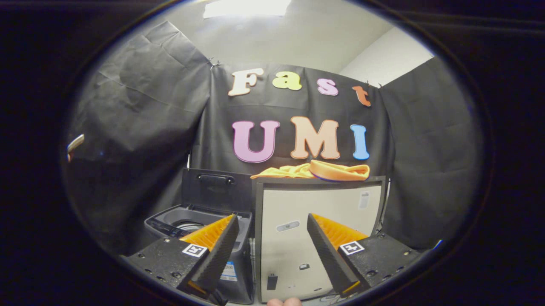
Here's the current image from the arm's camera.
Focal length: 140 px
### Checking: how far is the point at 276,160 from my camera right now, in cm? Just the number.
82.9

### Find the distance between the point at 193,205 and the camera. Report lengths in cm. Just the number.
54.3

### Tell me how far it is between the pale cabinet located at 292,245 and the point at 345,140. Report lengths in cm. Just the number.
81.0

### Could you estimate how far the point at 324,184 is from the camera, in cm? Just the number.
29.9

### Range to the point at 345,140, in cm? Just the number.
85.2

### Tell me the distance from the camera to the clothes located at 316,170. Report lengths in cm. Just the number.
30.6

